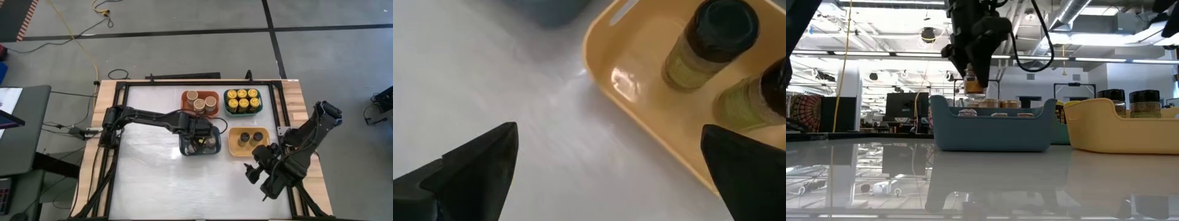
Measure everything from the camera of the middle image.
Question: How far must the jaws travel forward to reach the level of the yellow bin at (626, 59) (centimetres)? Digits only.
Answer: 18.3

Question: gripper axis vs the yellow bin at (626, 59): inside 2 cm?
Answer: no

